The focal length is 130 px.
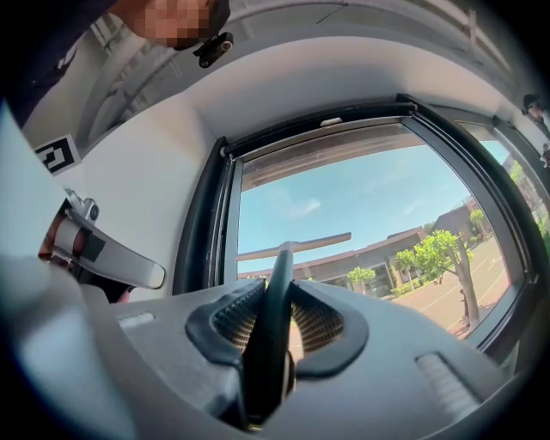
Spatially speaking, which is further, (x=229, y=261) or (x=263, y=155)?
(x=263, y=155)

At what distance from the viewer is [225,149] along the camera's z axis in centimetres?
42.8

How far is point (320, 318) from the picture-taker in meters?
0.069

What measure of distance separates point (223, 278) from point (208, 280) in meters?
0.035

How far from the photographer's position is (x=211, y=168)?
1.268 feet

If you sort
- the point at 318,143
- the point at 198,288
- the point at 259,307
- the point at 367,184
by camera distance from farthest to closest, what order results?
the point at 318,143 > the point at 367,184 > the point at 198,288 > the point at 259,307

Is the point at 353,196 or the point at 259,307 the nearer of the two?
the point at 259,307

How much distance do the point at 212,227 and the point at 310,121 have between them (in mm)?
429

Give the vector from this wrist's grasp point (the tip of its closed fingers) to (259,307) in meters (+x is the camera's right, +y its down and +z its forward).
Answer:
(-0.008, 0.020, -0.012)

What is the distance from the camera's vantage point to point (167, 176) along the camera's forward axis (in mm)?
256

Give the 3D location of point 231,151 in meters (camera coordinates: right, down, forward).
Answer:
(-0.165, -0.243, 0.429)

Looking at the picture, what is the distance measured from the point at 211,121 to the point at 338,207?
580 mm

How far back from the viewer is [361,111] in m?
0.321

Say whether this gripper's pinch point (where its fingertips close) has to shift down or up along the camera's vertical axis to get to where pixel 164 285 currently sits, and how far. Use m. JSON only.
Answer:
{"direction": "down", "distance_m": 0.079}

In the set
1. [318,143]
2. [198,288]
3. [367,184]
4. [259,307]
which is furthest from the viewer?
[318,143]

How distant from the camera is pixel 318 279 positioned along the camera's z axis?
0.283 meters

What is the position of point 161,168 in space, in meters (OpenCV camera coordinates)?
(-0.279, -0.123, 0.244)

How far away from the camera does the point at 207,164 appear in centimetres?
39.5

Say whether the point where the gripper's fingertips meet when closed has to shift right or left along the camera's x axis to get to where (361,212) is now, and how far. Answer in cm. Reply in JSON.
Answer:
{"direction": "right", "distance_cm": 23.5}

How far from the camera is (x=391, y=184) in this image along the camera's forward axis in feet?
1.027

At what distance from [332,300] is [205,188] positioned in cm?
38.2

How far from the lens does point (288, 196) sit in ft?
1.392

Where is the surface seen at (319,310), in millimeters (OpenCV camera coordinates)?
(27, 59, 71)

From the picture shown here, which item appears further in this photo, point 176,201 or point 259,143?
point 259,143

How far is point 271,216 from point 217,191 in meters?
0.179

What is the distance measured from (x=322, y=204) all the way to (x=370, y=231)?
15.0 cm

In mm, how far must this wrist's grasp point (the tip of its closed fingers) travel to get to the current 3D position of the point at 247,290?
25
